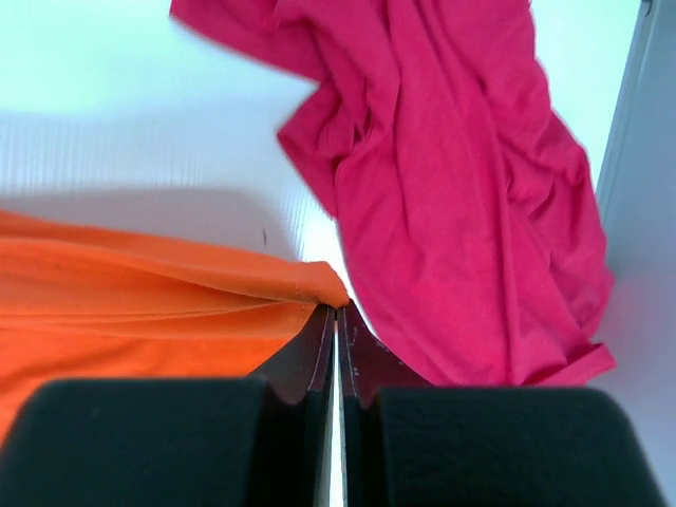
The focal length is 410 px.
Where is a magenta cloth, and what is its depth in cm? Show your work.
Pixel: (428, 142)
Edges: (337, 219), (546, 84)
Span in pixels = sqrt((546 - 337)^2 + (219 - 84)^2) = 249 px
Actual span ≈ 18.5 cm
Distance = focal length * actual span / span in pixels = 410 * 18.5 / 249 = 30.5 cm
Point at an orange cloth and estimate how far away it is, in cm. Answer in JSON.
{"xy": [99, 301], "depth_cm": 25.3}
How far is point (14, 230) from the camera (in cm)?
24.9
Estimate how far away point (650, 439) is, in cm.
34.8
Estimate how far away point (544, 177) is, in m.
0.326
